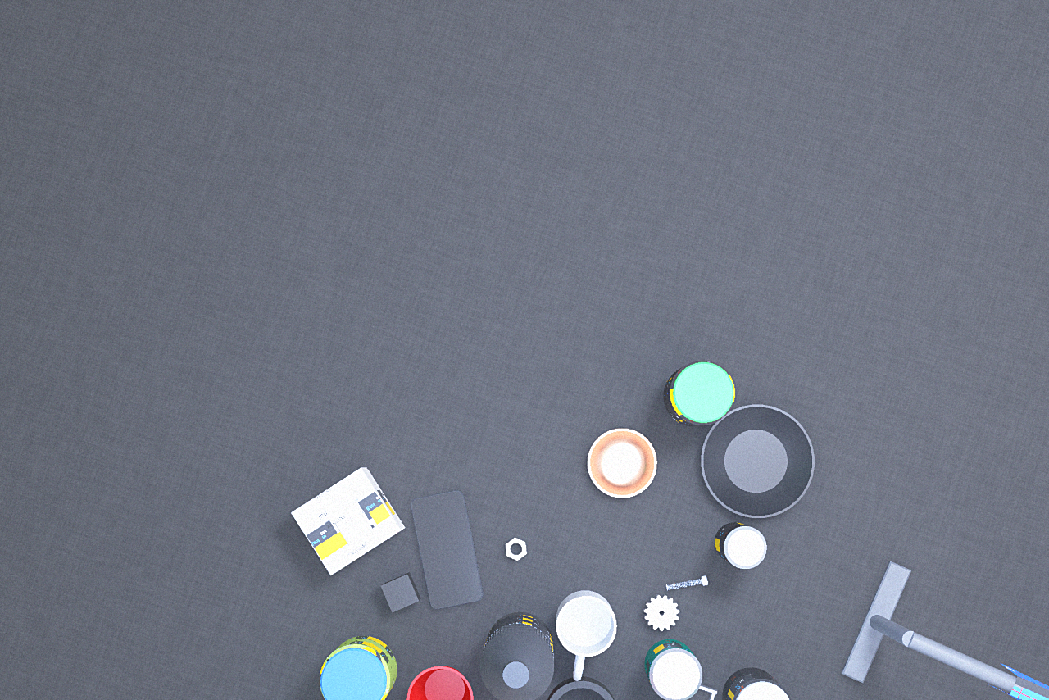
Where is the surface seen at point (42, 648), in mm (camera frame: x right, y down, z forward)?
(-636, 394, 2361)

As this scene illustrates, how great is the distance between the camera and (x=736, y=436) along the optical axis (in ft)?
7.750

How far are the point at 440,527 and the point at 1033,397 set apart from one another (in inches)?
31.55

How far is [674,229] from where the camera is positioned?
2383 millimetres

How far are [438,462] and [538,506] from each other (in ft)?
0.477

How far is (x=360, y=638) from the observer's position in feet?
7.624

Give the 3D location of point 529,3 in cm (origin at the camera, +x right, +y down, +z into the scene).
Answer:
(0.6, -46.4, 240.3)

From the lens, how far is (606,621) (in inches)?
92.53

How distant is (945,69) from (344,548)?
101.6cm

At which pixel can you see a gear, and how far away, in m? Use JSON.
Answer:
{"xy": [663, 617], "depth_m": 2.333}

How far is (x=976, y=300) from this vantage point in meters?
2.373

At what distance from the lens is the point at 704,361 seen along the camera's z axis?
7.345 ft

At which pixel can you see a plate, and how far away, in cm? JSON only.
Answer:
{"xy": [757, 461], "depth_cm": 236.0}

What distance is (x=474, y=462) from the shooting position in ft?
7.770

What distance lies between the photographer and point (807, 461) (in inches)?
92.24

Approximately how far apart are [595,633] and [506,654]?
0.291 m

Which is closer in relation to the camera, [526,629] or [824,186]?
[526,629]

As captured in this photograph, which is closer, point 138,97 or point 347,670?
point 347,670
